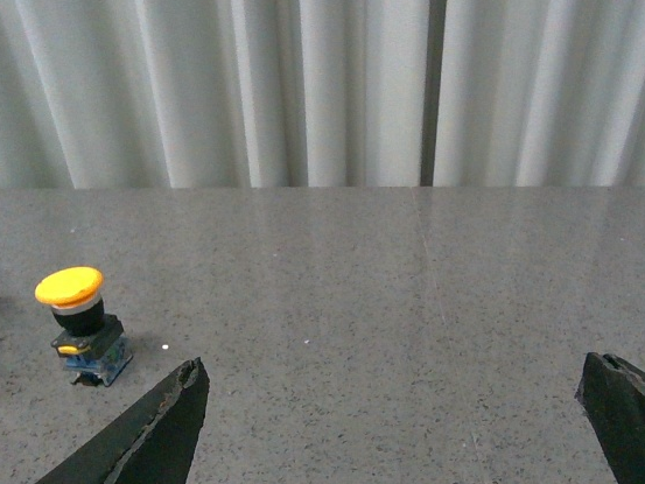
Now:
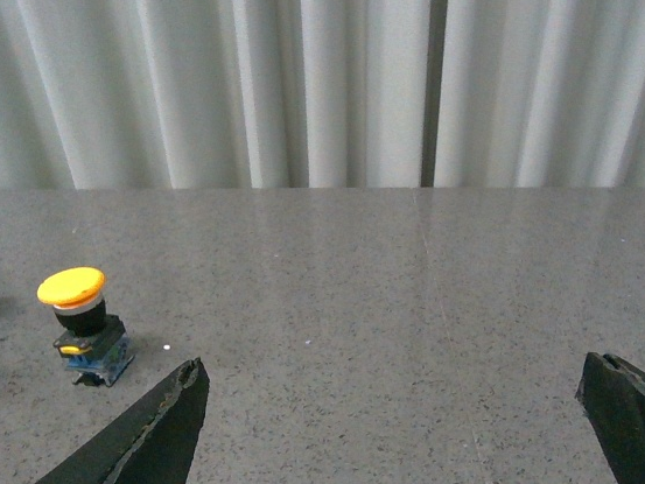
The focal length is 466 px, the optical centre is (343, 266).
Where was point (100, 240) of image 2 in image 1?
[99, 240]
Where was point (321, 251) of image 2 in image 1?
[320, 250]
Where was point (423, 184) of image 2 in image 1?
[423, 184]
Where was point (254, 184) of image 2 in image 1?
[253, 184]
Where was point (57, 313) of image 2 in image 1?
[55, 312]
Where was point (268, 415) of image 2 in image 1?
[267, 415]
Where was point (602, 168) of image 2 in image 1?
[601, 167]
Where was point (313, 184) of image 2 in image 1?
[312, 184]
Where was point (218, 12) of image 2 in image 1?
[217, 11]
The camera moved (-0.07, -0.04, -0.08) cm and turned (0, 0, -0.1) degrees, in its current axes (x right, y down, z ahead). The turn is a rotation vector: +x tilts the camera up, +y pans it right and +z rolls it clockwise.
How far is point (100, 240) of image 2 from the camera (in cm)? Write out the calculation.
In image 1: (99, 240)
Lens distortion: small
Corrected for the turn = (99, 240) rotated by (0, 0, 0.1) degrees = (99, 240)
Parallax in x = 99 - 100 = -1 px, too small to triangulate
Depth by eye ~ 52.0 cm
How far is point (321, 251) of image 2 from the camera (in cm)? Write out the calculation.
In image 1: (320, 250)
Lens distortion: small
Corrected for the turn = (320, 250) rotated by (0, 0, 0.1) degrees = (320, 250)
Parallax in x = 320 - 321 = -1 px, too small to triangulate
Depth by eye ~ 49.2 cm
